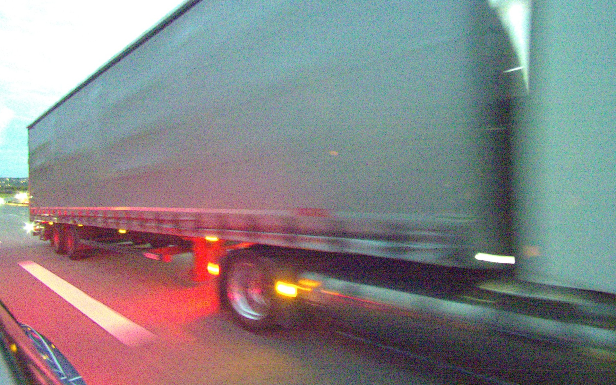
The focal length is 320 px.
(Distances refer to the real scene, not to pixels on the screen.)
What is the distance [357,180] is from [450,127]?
77 cm

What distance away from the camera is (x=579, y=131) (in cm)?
168

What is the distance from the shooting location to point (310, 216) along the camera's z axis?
2825mm

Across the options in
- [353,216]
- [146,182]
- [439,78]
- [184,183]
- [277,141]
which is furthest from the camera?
[146,182]

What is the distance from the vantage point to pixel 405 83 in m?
2.26

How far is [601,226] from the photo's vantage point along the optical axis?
1646 millimetres

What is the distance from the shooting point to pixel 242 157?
3421mm

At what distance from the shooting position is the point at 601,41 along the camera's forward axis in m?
1.61

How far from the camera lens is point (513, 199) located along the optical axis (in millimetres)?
1905

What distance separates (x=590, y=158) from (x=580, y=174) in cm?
9

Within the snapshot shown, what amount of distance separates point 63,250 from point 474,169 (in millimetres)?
11139

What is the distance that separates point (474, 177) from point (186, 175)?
3384mm

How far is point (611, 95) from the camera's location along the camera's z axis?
1.62m

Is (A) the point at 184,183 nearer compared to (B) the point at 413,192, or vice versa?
(B) the point at 413,192

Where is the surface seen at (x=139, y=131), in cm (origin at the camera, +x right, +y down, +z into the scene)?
(-261, -94, 509)

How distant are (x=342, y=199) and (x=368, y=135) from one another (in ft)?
1.78

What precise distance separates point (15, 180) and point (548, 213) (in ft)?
52.3

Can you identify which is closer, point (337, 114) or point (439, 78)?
point (439, 78)

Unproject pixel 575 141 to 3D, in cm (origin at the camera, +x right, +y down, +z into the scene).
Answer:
(144, -26, 170)

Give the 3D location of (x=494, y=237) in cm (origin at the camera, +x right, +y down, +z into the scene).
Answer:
(116, 27, 194)

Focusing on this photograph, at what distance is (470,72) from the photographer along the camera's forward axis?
2030 millimetres

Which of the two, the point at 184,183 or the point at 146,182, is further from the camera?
the point at 146,182

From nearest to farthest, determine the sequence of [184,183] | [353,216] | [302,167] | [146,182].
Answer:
[353,216] → [302,167] → [184,183] → [146,182]
